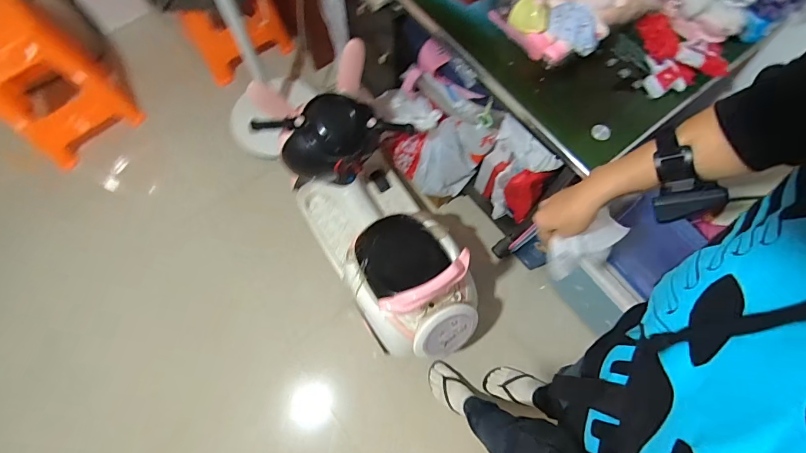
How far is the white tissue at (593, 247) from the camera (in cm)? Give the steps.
Edges: (549, 273), (628, 227)
Real size: about 14.1 cm
Size in the image = sqrt((628 - 549)^2 + (273 - 227)^2) = 91 px
Focal length: about 400 px
Depth = focal length * real size / size in the image = 400 * 14.1 / 91 = 62.0 cm
